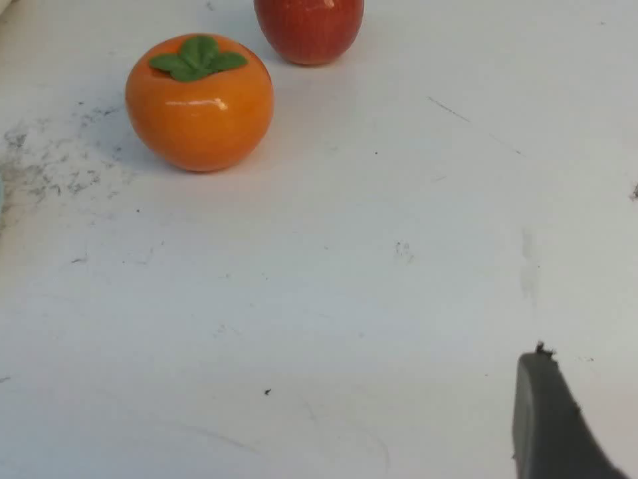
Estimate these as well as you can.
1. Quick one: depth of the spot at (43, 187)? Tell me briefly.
Roughly 35.8cm from the viewpoint.
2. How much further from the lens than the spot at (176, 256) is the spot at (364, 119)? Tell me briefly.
Depth difference is 9.9cm.
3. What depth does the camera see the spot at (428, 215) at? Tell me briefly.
Close to 33.4cm.
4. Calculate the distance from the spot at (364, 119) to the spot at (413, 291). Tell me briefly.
~16.3cm
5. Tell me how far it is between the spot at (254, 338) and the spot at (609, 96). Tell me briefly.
About 32.6cm.
